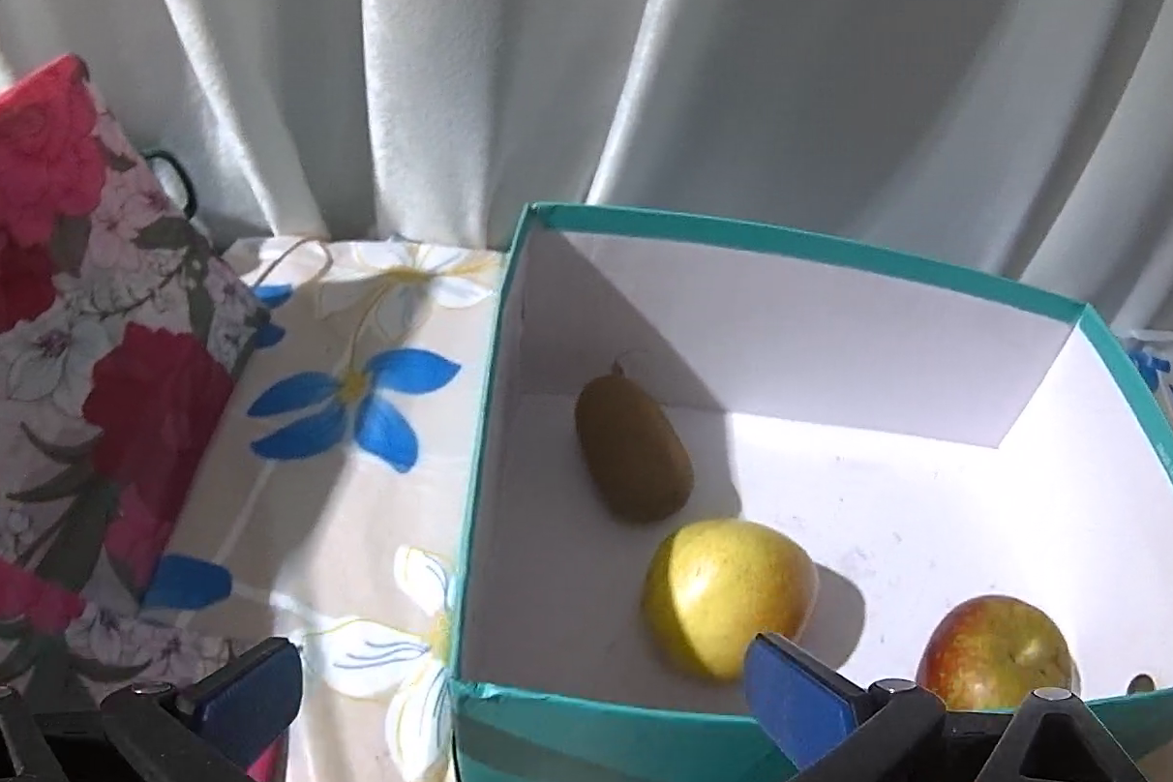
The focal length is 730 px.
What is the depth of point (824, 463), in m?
0.34
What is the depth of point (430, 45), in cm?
32.5
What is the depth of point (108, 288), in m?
0.28
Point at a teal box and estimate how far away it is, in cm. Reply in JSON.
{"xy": [950, 431], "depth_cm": 34.7}
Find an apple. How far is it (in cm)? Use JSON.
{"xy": [993, 649], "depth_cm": 21.1}
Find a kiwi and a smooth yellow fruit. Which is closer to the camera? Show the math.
Kiwi: pixel (633, 453), depth: about 29.6 cm
Smooth yellow fruit: pixel (724, 584), depth: about 23.2 cm
Depths: 23.2 < 29.6
Answer: smooth yellow fruit
